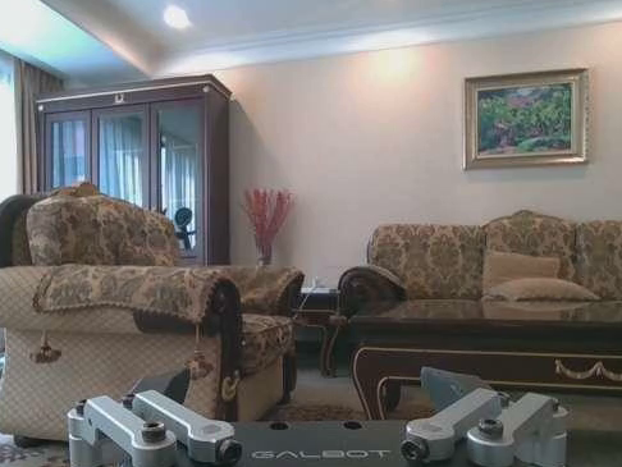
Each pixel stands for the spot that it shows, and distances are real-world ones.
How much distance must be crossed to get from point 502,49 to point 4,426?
3768 millimetres

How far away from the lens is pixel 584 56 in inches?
142.52

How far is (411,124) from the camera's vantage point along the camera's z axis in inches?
150.88

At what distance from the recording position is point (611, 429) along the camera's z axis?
6.877 feet

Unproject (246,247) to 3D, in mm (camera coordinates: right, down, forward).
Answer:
(-525, 116, 4043)

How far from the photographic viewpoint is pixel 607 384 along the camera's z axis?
1.519 metres

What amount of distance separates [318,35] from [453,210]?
1.713m

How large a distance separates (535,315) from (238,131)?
2.964m

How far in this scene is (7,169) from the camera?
3.872 metres

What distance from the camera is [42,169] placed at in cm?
404.8

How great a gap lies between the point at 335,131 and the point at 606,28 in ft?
6.325

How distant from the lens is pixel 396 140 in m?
3.850

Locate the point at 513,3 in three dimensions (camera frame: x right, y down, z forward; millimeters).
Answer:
(1420, -1617, 3724)

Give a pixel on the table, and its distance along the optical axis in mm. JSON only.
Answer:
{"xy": [520, 333], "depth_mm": 1555}

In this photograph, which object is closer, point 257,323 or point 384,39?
point 257,323

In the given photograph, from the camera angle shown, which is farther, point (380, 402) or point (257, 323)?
point (257, 323)

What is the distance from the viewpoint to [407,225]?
138.79 inches

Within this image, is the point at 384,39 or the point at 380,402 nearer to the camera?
the point at 380,402
